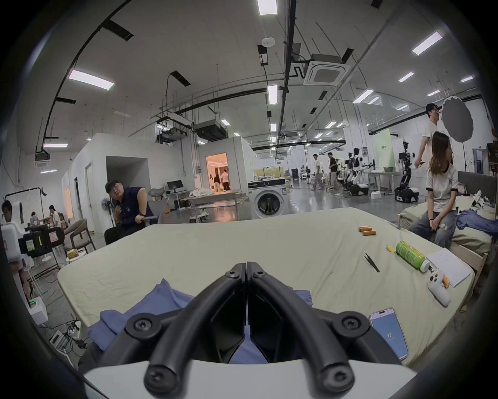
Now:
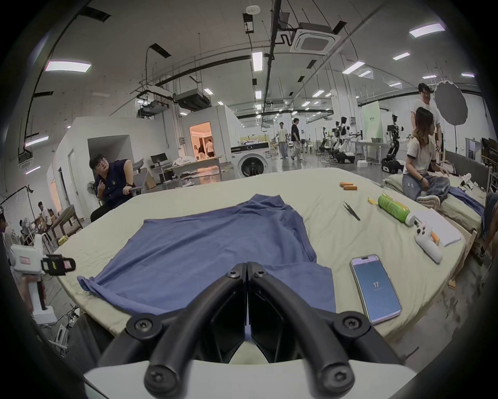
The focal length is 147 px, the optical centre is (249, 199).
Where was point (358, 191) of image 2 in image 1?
[377, 236]
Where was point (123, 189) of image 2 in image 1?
[136, 217]
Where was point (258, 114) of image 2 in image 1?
[273, 146]
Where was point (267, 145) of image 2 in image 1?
[283, 181]
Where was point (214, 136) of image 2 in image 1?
[230, 166]
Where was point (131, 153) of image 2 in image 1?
[148, 177]
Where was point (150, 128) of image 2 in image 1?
[168, 154]
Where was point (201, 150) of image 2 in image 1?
[216, 180]
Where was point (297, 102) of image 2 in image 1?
[310, 134]
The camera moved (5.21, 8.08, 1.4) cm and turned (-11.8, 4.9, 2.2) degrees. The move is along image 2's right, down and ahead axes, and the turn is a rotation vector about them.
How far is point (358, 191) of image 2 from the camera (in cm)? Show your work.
Match in image 1: (377, 236)
Lens distortion: too large to triangulate
Depth ≈ 58.5 cm
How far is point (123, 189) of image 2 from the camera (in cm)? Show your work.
Match in image 1: (136, 217)
Lens distortion: too large to triangulate
Depth ≈ 121.3 cm
